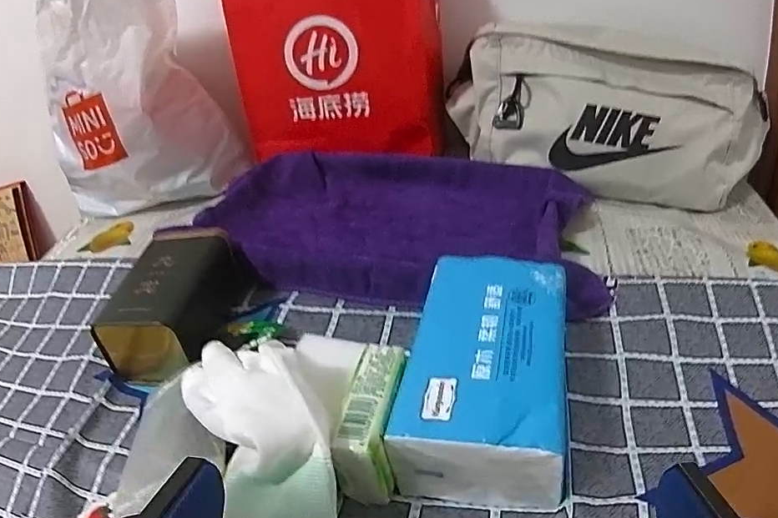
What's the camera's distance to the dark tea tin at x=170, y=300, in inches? 12.8in
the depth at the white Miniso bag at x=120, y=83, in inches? 17.3in
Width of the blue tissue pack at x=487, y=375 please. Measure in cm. 8.5cm
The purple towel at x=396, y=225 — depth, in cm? 49.0cm
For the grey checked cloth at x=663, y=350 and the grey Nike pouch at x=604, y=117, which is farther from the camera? the grey Nike pouch
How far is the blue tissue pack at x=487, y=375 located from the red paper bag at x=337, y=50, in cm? 41.4cm
